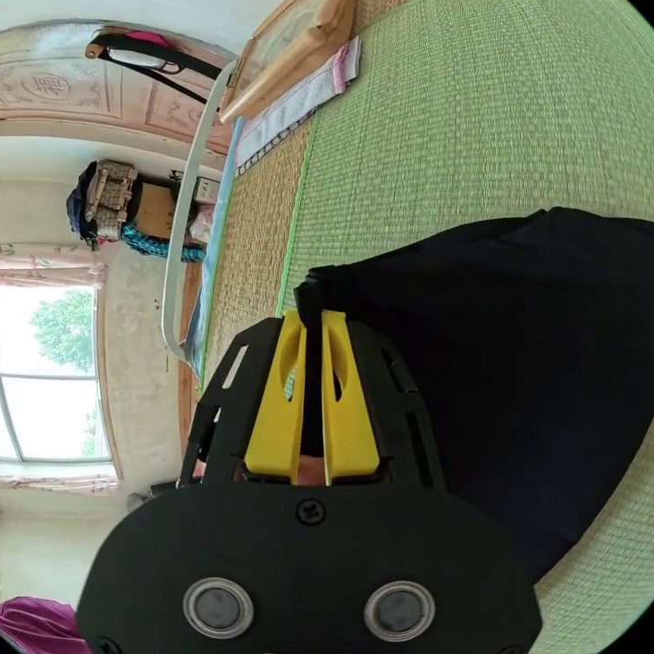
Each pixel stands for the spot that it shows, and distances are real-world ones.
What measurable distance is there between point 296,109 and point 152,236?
6.794 ft

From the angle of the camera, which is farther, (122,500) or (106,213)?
(122,500)

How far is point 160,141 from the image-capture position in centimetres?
120.4

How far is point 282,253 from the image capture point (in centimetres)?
39.7

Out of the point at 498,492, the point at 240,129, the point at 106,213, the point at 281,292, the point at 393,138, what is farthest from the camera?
the point at 106,213

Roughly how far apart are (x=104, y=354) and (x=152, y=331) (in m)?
0.657

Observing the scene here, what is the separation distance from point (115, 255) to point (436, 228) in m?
3.049

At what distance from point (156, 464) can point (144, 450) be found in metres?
0.311

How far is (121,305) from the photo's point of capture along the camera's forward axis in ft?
7.213

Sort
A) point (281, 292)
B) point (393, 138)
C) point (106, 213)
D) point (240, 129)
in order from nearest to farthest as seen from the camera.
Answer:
1. point (393, 138)
2. point (281, 292)
3. point (240, 129)
4. point (106, 213)

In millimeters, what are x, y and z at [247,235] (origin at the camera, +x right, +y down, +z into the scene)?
(-169, -193, 491)

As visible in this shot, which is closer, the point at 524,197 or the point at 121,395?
the point at 524,197

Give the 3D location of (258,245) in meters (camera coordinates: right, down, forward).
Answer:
(-0.132, -0.158, 0.457)

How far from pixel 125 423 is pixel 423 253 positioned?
366.2 cm

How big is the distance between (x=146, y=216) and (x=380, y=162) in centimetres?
218.3

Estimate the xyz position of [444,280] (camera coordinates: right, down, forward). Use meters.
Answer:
(0.095, -0.037, 0.187)

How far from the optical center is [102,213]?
1.263m

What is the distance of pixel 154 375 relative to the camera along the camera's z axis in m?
2.588

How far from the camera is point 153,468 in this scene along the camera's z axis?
8.946ft

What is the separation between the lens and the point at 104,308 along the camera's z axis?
2.073 metres

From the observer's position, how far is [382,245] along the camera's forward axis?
262 millimetres

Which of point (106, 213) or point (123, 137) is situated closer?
point (123, 137)

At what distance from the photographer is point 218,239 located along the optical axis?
0.601 metres
